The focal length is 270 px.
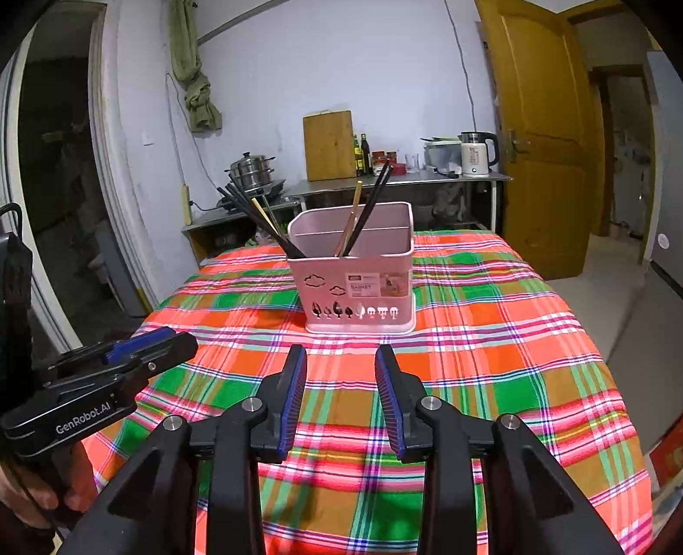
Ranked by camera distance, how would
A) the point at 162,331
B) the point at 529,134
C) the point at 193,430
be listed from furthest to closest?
1. the point at 529,134
2. the point at 162,331
3. the point at 193,430

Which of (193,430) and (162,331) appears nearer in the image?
(193,430)

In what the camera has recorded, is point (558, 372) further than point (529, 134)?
No

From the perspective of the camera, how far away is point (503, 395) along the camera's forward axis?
0.676 ft

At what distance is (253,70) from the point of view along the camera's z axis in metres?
1.319

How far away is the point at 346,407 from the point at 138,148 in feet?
4.943

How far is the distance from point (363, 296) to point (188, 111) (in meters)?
1.848

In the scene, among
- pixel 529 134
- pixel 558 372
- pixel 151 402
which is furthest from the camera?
pixel 529 134

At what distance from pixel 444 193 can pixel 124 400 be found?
1.665 metres

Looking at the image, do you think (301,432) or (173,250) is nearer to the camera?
(301,432)

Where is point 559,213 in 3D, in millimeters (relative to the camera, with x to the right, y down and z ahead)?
(1381, -417, 1242)

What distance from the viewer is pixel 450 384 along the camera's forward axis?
0.776ft

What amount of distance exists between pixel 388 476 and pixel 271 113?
186.3cm

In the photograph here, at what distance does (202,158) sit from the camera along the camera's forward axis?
1.530 metres

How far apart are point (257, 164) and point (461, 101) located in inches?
52.82

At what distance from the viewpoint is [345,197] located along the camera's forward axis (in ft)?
5.204

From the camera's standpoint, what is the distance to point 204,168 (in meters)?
1.526

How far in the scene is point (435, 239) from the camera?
0.579 metres

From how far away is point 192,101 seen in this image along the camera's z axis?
1.259 m

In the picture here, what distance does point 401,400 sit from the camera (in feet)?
0.263

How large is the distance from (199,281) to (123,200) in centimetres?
95.4

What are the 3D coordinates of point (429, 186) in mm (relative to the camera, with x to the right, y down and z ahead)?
(527, -548, 1491)

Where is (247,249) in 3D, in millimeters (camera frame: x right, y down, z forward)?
(-259, -77, 706)
